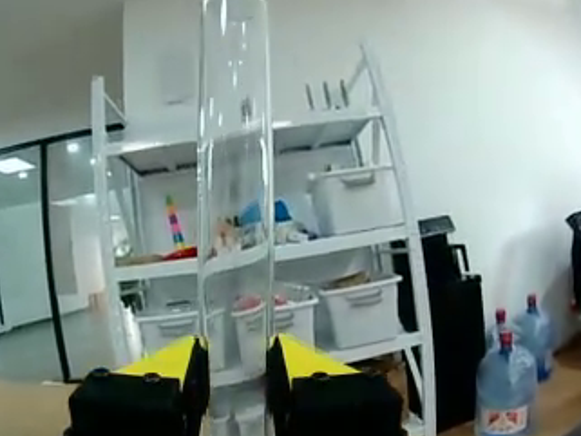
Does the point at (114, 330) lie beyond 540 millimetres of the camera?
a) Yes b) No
a
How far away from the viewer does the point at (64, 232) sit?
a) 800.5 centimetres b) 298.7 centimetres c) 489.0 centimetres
b
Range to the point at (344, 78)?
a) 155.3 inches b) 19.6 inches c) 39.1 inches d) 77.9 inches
d
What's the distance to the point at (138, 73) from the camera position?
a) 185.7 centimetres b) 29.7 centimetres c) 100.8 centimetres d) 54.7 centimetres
a
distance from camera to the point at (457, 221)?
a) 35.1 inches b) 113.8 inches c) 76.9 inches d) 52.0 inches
c
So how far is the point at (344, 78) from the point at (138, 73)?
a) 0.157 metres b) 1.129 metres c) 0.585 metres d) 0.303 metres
b
